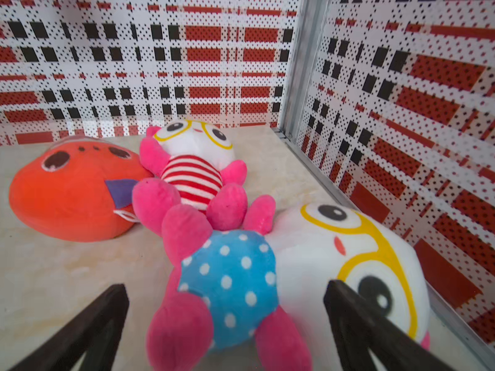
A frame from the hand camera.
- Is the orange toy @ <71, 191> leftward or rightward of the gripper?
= left
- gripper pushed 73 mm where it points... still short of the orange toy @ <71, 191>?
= yes
